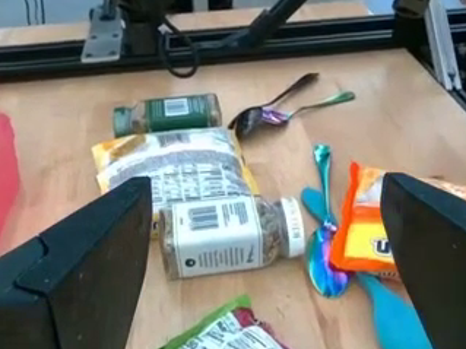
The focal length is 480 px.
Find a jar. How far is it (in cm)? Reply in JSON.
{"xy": [231, 234], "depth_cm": 34.3}
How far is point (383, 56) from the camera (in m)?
0.64
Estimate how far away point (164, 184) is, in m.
0.39
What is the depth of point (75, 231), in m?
0.08
